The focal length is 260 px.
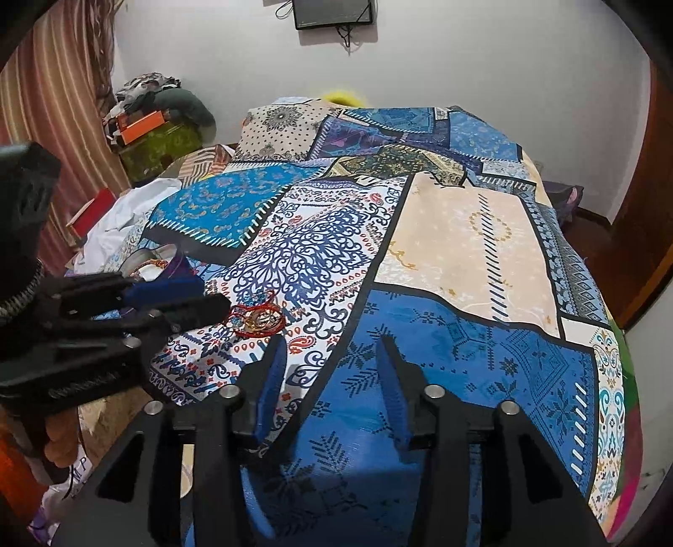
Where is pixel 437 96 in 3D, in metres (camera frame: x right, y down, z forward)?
(0.587, -0.973, 1.049)

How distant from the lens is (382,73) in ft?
3.405

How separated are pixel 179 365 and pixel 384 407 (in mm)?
127

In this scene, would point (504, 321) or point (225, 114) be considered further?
point (225, 114)

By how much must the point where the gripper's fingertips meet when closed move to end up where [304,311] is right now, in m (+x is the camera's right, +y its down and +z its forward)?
(-0.017, -0.015, 0.041)

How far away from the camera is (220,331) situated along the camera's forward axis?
0.168 meters

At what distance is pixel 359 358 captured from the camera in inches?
5.31

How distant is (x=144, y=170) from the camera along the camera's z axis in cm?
128.3

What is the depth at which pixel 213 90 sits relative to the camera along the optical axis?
1253 mm

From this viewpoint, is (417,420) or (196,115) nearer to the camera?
(417,420)

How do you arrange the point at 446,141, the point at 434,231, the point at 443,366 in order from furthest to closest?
the point at 446,141 → the point at 434,231 → the point at 443,366

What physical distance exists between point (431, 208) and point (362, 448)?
238 millimetres

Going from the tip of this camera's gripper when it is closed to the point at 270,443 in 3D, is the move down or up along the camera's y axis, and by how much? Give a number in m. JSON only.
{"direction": "down", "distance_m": 0.037}

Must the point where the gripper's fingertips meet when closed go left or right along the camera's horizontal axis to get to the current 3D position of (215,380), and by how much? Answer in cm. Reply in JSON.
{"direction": "left", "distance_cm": 6.7}

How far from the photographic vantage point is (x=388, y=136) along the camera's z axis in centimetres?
59.1

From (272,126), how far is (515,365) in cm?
68.5

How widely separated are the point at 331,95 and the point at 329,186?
4.107ft

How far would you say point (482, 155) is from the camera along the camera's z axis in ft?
1.619

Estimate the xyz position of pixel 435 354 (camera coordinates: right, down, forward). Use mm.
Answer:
(60, 43, 133)

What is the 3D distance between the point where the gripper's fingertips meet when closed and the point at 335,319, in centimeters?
3.6

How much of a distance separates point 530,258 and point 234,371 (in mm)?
277

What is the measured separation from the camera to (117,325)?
88 mm

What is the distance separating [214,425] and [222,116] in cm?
187.8

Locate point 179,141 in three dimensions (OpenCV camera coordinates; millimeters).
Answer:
(-967, -896, 1324)

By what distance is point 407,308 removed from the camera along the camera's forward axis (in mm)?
161

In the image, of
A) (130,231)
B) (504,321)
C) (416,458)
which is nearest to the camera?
(416,458)

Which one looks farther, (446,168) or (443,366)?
(446,168)
